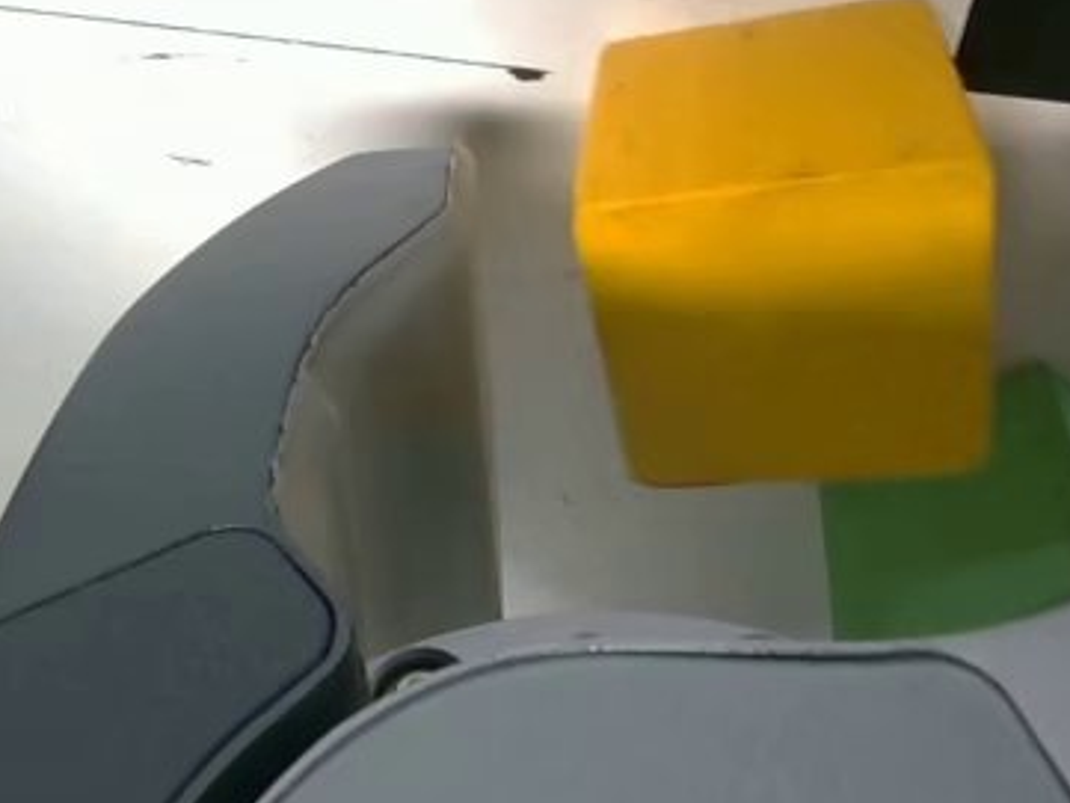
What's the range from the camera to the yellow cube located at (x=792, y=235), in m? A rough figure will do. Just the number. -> 0.11
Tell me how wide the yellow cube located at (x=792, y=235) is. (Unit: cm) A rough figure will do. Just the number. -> 4
